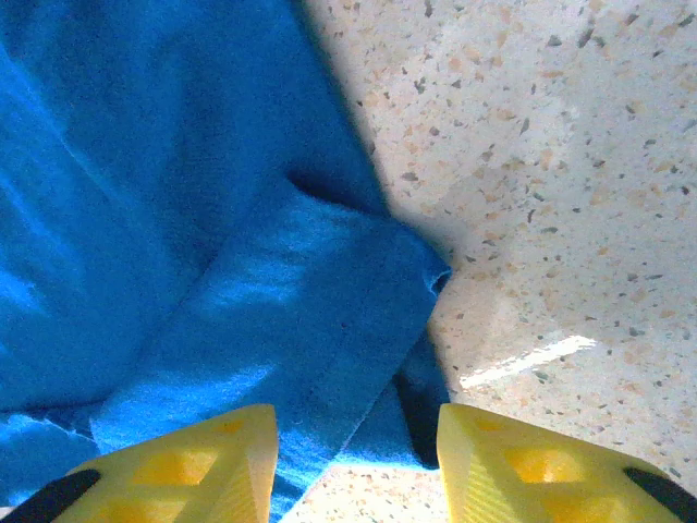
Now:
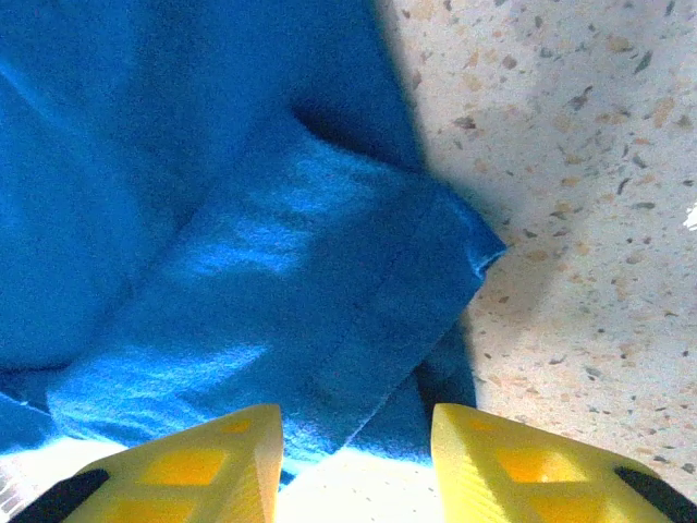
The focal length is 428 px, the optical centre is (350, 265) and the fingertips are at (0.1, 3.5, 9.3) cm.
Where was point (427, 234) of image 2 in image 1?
[392, 262]
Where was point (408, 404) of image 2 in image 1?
[390, 409]
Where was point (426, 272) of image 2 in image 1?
[394, 293]
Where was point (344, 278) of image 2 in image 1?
[332, 302]
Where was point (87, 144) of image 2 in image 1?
[135, 208]
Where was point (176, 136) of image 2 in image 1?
[202, 199]
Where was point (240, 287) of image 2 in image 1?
[251, 315]
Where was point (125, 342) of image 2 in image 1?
[158, 368]
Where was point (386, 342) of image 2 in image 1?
[368, 355]
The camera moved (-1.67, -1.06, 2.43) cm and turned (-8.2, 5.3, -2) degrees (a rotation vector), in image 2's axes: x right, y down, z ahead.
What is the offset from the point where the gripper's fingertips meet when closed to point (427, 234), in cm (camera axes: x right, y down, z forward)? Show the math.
Match in image 1: (392, 262)
Lens distortion: small
With the camera's turn undone = (392, 262) rotated by (8.2, -5.3, 2) degrees = (354, 201)
Parallax in x = 354 - 427 = -73 px
Pixels from centre = 354 - 350 = 4 px
Depth = (focal length * move right - pixels from centre * move ahead) / parallax = (428 * (-1.67) - 4 * 2.43) / (-73) = (-714.76 - 9.72) / (-73) = -724.48 / (-73) = 9.9 cm
Right of the camera = (x - centre x) * depth / focal length = (427 - 350) * 9.9 / 428 = 1.8 cm
Down from the camera = (y - centre y) * depth / focal length = (234 - 265) * 9.9 / 428 = -0.7 cm
Offset = (right, down, depth) - fingertips = (1.8, -0.7, 9.9) - (0.1, 3.5, 9.3) = (1.7, -4.2, 0.6) cm
Between the fingers? no
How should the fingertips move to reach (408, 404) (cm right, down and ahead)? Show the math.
Match in image 1: (390, 409)
Lens distortion: small
With the camera's turn undone = (390, 409) rotated by (8.2, -5.3, 2) degrees = (346, 344)
Parallax in x = 346 - 408 = -62 px
Pixels from centre = 346 - 350 = -4 px
Depth = (focal length * move right - pixels from centre * move ahead) / parallax = (428 * (-1.67) - (-4) * 2.43) / (-62) = (-714.76 - (-9.72)) / (-62) = -705.04 / (-62) = 11.4 cm
Right of the camera = (x - centre x) * depth / focal length = (408 - 350) * 11.4 / 428 = 1.5 cm
Down from the camera = (y - centre y) * depth / focal length = (404 - 265) * 11.4 / 428 = 3.7 cm
Offset = (right, down, depth) - fingertips = (1.5, 3.7, 11.4) - (0.1, 3.5, 9.3) = (1.4, 0.2, 2.1) cm
Between the fingers? no
